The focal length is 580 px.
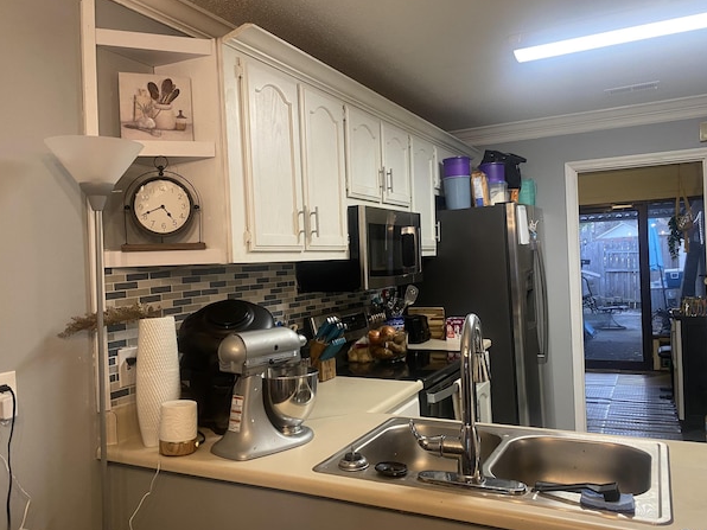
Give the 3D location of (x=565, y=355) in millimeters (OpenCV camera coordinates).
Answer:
(1464, 623, 4030)

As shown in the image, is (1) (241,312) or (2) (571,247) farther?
(2) (571,247)

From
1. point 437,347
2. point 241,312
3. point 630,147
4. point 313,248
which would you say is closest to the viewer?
point 241,312

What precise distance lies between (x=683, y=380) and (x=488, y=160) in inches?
93.1

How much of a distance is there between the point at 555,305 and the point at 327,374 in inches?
84.4

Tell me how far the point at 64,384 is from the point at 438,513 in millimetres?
1026

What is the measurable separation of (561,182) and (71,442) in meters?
3.42

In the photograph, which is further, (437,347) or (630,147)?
(630,147)

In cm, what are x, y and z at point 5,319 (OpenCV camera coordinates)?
(-85, 13, 140)

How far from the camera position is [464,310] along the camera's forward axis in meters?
3.42

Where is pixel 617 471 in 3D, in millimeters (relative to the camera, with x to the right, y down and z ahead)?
(705, 551, 1560)

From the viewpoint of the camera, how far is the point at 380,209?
8.52ft

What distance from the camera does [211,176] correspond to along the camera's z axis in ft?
5.81

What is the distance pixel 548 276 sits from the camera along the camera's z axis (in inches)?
160

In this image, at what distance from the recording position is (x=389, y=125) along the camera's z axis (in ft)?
9.45

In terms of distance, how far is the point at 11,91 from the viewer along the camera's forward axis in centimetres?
144

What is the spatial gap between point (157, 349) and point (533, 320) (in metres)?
2.54

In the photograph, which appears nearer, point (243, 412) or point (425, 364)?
point (243, 412)

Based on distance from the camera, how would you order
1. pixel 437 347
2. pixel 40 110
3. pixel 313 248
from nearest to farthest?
pixel 40 110 < pixel 313 248 < pixel 437 347

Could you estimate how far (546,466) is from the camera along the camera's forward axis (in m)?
1.65

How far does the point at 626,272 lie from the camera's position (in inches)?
274

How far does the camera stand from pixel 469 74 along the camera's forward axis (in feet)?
9.31

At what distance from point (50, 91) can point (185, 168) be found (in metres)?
0.42
